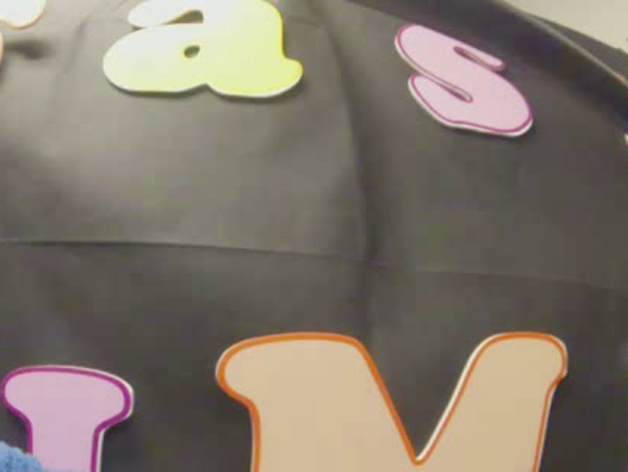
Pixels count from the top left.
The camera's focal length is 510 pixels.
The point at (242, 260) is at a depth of 0.44m.
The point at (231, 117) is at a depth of 0.53m.
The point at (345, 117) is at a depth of 0.57m.
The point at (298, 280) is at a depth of 0.44m.
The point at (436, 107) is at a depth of 0.61m.
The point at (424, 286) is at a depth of 0.47m.
